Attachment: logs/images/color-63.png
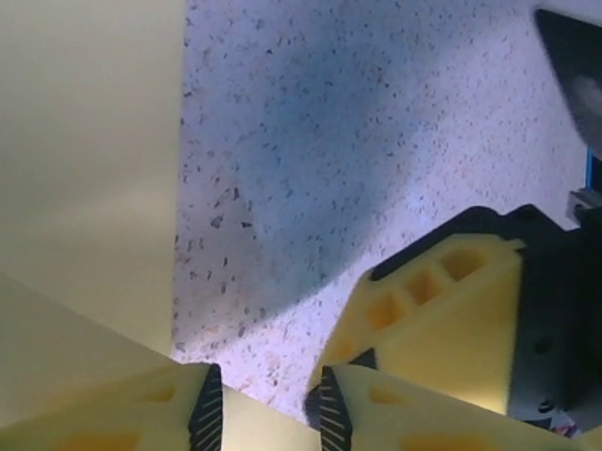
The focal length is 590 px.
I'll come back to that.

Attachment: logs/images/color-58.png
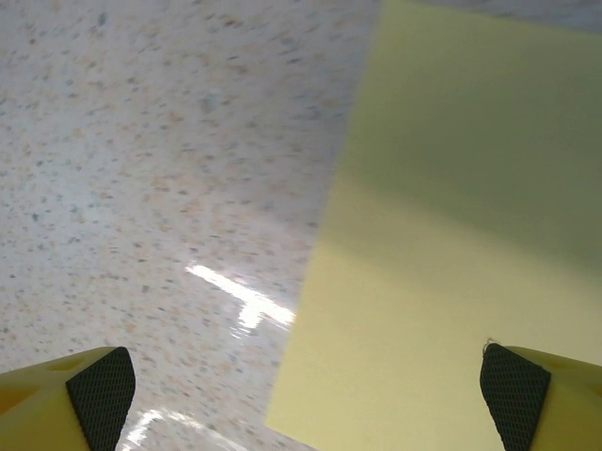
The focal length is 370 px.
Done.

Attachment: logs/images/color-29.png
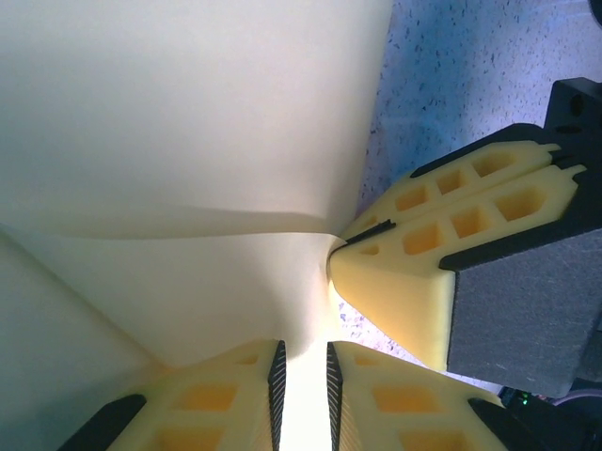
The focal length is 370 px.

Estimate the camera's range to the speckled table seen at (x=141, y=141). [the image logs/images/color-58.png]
It's roughly 17 cm from the lens.
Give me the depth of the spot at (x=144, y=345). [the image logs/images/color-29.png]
About 7 cm from the camera.
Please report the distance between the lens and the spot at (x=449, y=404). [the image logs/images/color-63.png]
It's about 8 cm away.
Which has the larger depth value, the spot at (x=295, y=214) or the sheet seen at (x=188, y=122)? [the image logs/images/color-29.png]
The spot at (x=295, y=214) sits farther back.
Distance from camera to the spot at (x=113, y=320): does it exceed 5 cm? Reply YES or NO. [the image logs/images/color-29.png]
YES
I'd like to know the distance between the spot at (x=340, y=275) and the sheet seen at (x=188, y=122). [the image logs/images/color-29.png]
Roughly 6 cm.
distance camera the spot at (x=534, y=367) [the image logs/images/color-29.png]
I'd estimate 9 cm.
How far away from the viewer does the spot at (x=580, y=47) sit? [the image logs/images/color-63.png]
About 11 cm.
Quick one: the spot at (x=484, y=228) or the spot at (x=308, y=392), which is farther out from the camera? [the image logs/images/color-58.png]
That would be the spot at (x=308, y=392).
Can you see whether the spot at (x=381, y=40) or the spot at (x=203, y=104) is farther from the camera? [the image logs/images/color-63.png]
I think the spot at (x=381, y=40).
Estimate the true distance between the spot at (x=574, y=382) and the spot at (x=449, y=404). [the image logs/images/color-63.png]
Close to 11 cm.
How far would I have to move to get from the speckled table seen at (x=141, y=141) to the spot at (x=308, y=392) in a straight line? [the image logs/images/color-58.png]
Somewhere around 14 cm.
